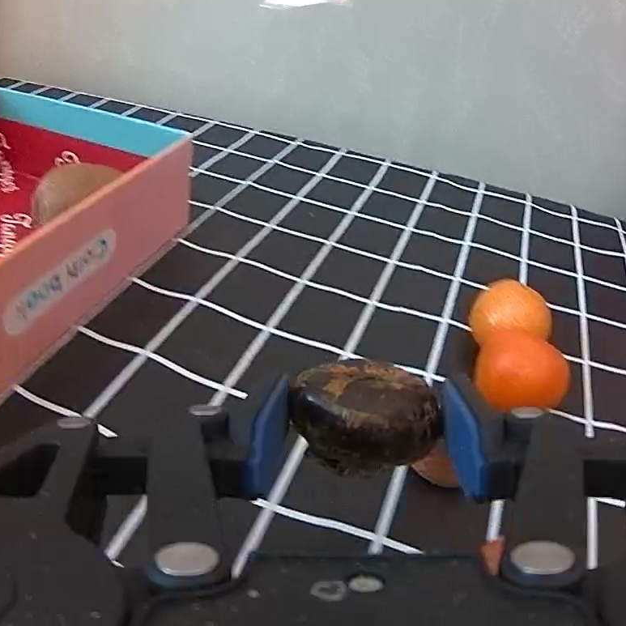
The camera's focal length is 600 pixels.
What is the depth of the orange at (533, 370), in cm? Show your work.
Real size ≈ 3.9 cm
Edges: (474, 370), (569, 370)
Size in pixels = 569 - 474 = 95 px
Distance from the camera = focal length * real size / size in pixels = 600 * 3.9 / 95 = 24.6 cm
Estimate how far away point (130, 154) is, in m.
0.325
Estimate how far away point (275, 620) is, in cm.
4.8
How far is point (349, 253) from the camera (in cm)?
34.8
